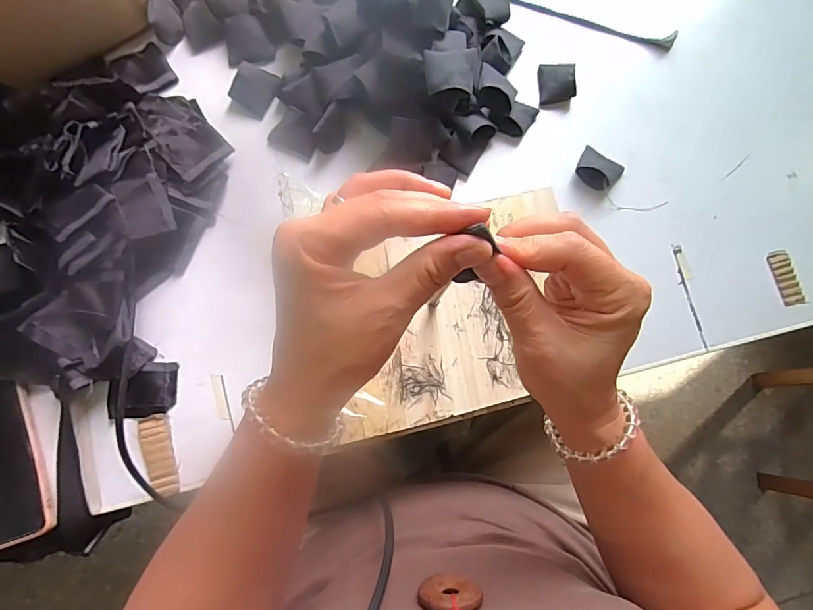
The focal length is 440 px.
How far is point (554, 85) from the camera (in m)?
0.437
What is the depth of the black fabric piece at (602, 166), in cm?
43.4
